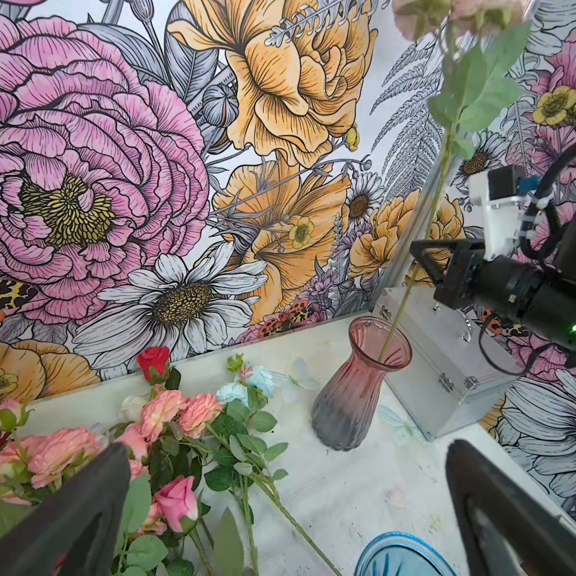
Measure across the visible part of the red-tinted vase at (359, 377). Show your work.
True size ≈ 22.3 cm
Edge pixels: (322, 440), (390, 326)
Size in pixels = √((390 − 322)² + (440 − 326)²) = 133 px
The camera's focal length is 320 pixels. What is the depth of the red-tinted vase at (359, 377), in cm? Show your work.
Depth = focal length × true size ÷ size in pixels = 320 × 22.3 ÷ 133 = 53.7 cm
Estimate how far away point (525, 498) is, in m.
0.07
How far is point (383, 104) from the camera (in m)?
0.58
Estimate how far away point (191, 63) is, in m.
0.39
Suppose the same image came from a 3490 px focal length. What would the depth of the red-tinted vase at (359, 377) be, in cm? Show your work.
Depth = focal length × true size ÷ size in pixels = 3490 × 22.3 ÷ 133 = 585.2 cm
